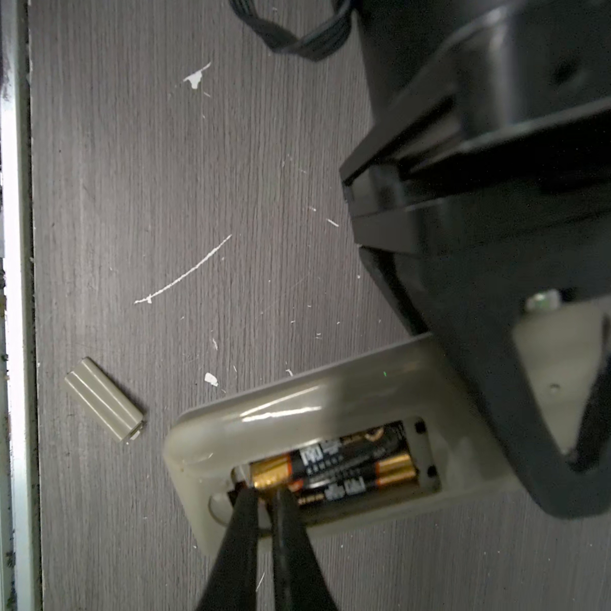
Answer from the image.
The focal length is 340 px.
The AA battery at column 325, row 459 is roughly 0.4 in across.
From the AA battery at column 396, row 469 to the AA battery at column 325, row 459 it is 0.8 in.
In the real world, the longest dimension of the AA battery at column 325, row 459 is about 1.8 in.
